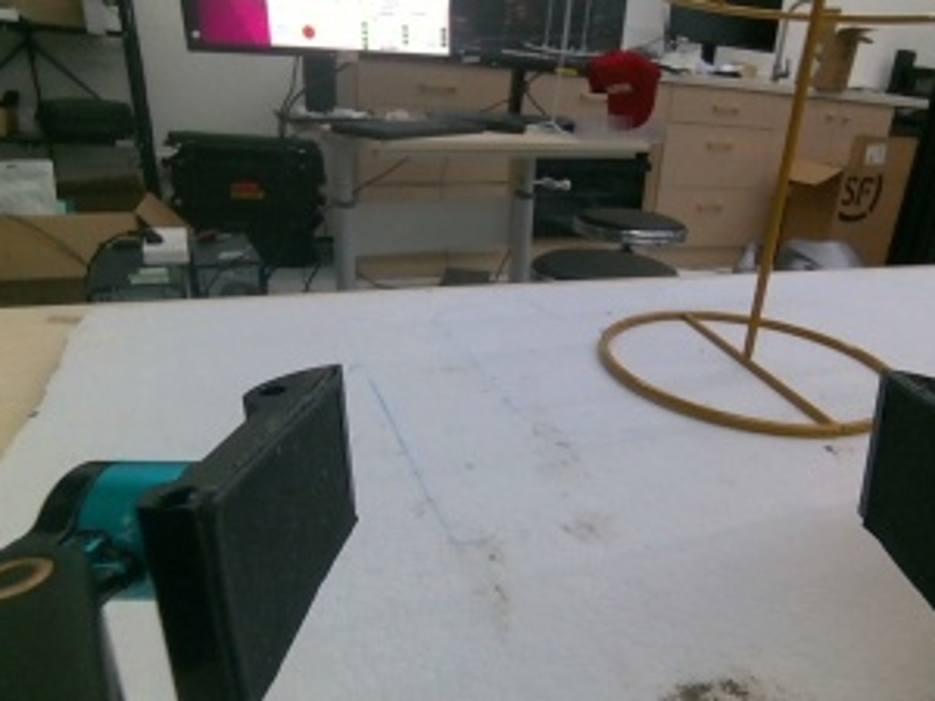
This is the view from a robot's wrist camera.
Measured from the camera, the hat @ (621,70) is 167.9 centimetres away.
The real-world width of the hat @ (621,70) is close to 17.1 centimetres.
